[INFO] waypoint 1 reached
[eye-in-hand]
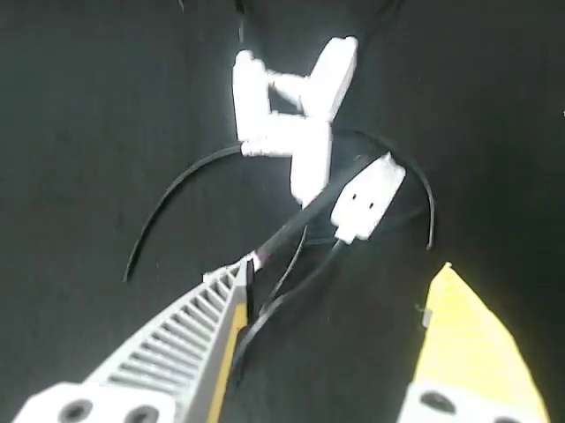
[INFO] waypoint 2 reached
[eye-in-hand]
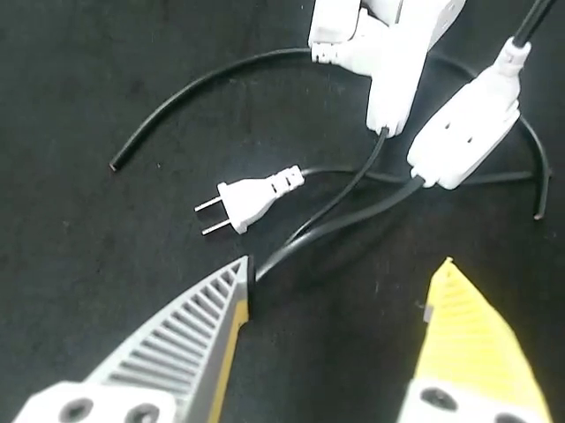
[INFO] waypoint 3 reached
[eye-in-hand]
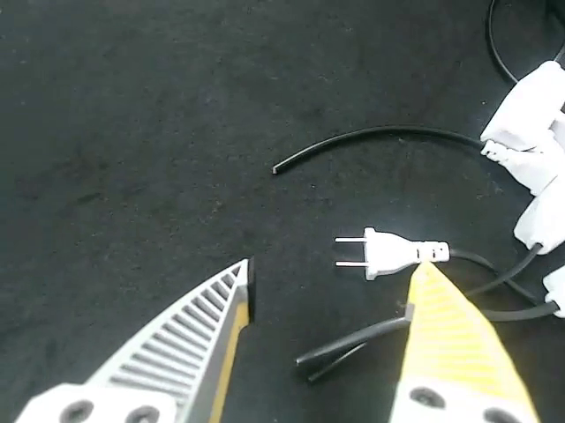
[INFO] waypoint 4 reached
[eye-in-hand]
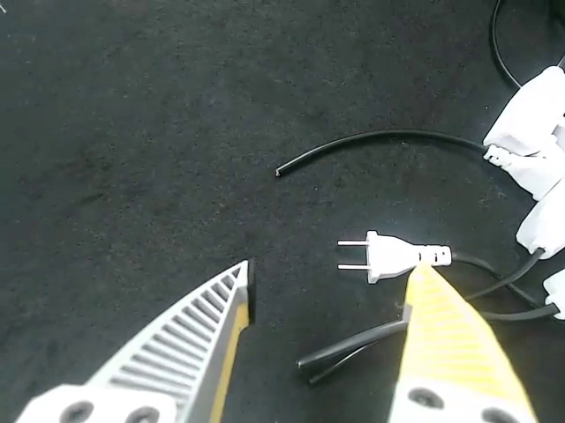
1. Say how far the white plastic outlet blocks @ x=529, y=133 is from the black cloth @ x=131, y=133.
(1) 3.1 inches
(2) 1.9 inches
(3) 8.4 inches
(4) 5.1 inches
(3) 8.4 inches
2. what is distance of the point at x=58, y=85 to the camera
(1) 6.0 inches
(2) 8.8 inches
(2) 8.8 inches
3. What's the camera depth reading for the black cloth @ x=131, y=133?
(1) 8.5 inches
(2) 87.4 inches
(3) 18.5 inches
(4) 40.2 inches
(1) 8.5 inches
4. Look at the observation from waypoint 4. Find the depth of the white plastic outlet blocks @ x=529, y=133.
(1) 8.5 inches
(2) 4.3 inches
(1) 8.5 inches
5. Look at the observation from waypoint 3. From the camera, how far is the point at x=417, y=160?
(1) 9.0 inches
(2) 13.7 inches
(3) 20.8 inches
(1) 9.0 inches
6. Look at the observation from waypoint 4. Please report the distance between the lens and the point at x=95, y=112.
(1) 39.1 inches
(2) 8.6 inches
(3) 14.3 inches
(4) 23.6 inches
(2) 8.6 inches
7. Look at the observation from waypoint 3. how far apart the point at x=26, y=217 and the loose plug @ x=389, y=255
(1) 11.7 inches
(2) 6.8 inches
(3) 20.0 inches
(2) 6.8 inches
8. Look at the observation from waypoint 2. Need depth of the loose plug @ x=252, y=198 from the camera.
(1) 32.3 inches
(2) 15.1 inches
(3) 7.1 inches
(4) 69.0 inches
(3) 7.1 inches
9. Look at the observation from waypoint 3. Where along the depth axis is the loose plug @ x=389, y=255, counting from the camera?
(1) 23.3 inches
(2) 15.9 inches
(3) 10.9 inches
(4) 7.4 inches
(4) 7.4 inches
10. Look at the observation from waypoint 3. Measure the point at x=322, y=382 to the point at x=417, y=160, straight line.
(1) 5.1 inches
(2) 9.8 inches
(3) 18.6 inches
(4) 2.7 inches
(1) 5.1 inches
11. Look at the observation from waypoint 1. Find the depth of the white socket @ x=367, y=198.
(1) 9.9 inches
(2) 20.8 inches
(1) 9.9 inches
